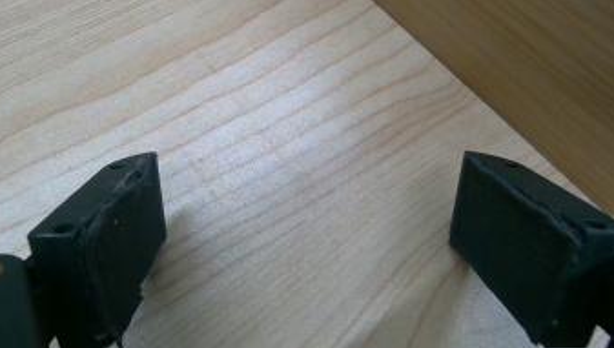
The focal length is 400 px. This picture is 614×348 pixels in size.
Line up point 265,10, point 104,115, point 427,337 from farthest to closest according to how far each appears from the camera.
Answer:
point 265,10, point 104,115, point 427,337

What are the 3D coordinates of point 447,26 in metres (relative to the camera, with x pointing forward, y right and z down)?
(0.121, 0.041, -0.044)

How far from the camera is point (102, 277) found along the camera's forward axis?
0.207 ft

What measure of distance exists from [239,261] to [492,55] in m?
0.088

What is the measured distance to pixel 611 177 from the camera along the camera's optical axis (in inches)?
4.05

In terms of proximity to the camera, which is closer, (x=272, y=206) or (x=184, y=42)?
(x=272, y=206)

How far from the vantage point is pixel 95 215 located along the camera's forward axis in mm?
64

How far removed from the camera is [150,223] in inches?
3.21

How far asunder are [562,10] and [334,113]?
59 millimetres

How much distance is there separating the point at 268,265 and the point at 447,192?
2.06 inches

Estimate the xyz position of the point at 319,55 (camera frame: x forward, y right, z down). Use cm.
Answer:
(12.9, 0.4, -3.8)

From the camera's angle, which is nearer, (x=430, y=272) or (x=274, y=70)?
(x=430, y=272)

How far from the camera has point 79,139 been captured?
0.109 meters

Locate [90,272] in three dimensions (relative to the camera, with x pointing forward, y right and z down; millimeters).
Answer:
(60, -34, 16)

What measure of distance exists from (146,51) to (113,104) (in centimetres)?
2.2

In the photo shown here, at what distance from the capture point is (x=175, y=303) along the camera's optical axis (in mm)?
91

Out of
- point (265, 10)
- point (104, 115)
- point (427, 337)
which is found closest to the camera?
point (427, 337)

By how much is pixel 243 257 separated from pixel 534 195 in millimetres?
64

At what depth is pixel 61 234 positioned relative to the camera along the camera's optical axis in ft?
0.192

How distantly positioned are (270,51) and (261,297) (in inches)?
3.05

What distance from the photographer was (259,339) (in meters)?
0.089

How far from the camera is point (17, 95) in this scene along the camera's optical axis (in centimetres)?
11.5

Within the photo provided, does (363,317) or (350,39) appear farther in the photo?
(350,39)
